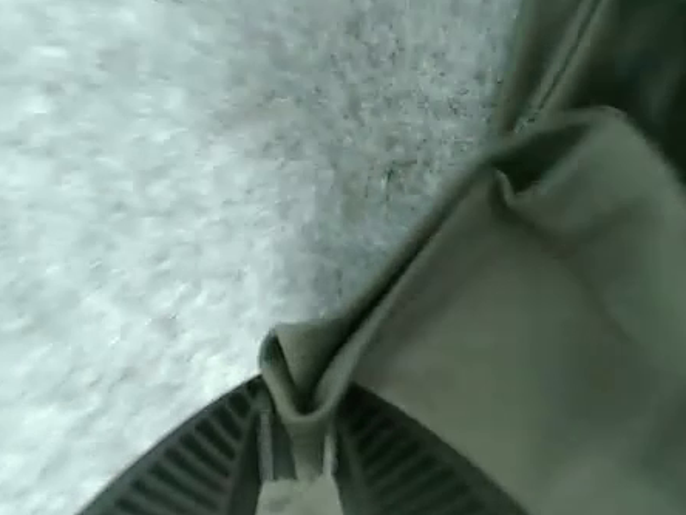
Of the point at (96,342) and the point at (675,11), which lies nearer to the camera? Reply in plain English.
The point at (675,11) is nearer.
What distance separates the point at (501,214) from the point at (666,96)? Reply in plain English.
They're about 43 millimetres apart.
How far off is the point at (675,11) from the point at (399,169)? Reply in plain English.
~68 millimetres
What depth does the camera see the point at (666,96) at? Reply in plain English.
Close to 153 millimetres.
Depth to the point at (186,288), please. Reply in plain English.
It's 183 millimetres away.
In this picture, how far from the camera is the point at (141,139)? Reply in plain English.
It's roughly 174 millimetres from the lens.
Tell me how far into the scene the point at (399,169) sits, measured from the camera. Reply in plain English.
It's 171 millimetres away.
